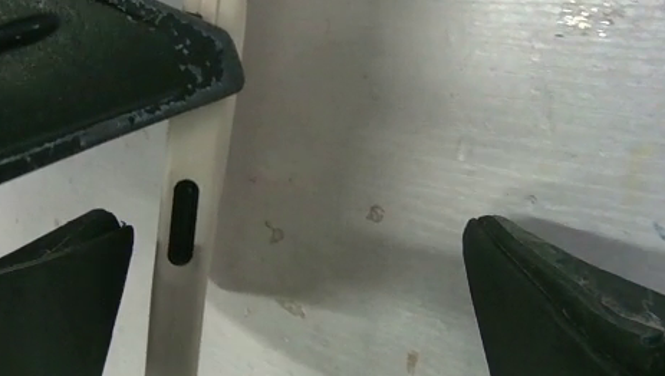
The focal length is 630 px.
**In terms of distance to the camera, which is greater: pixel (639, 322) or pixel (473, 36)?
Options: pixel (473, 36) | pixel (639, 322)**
pixel (473, 36)

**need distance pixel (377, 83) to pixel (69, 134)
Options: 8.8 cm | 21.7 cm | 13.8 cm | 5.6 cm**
8.8 cm

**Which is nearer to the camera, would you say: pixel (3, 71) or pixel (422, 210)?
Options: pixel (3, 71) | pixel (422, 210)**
pixel (3, 71)

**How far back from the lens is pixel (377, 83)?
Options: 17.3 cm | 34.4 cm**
17.3 cm

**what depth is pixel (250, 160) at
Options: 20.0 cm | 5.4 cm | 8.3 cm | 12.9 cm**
20.0 cm

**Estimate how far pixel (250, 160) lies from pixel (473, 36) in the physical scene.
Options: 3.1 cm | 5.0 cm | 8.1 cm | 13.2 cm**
8.1 cm

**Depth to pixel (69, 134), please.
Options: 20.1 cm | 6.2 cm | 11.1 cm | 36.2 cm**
11.1 cm

